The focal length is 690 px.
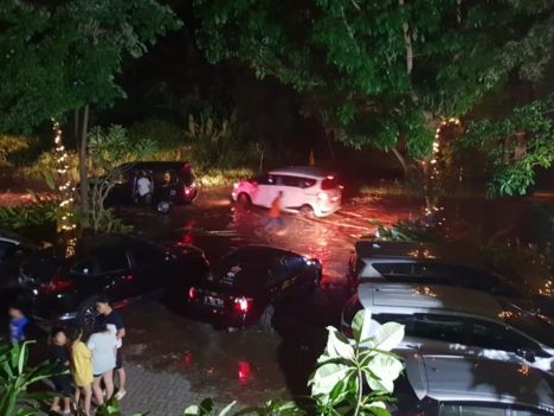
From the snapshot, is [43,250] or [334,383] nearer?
[334,383]

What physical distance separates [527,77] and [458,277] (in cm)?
374

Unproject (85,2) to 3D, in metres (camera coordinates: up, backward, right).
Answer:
(4.04, -13.44, -3.77)

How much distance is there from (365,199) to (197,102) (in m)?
11.9

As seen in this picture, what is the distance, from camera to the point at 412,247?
41.5ft

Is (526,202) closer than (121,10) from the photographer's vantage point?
No

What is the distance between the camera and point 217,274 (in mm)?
11873

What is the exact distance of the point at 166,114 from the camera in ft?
105

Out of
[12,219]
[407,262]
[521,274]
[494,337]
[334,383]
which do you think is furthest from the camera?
[12,219]

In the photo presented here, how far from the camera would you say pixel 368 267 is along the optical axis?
11.8 meters

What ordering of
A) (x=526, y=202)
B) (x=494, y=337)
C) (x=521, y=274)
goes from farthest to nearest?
(x=526, y=202)
(x=521, y=274)
(x=494, y=337)

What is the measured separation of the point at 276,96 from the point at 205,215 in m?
11.5

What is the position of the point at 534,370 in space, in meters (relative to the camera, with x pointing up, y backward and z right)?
(-1.93, -8.28, 3.06)

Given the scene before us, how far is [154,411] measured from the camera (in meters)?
8.96

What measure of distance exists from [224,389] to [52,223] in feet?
30.8

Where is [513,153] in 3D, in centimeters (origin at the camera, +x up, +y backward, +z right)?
(82, -1048, 356)

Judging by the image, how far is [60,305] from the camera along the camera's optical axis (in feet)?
37.0

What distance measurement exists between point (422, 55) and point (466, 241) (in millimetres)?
4806

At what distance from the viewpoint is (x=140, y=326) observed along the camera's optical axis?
1204cm

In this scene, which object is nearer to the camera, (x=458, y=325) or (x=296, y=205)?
(x=458, y=325)

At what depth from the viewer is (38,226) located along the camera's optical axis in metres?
17.4

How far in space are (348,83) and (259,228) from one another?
265 inches

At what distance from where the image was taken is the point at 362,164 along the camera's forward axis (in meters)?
29.4
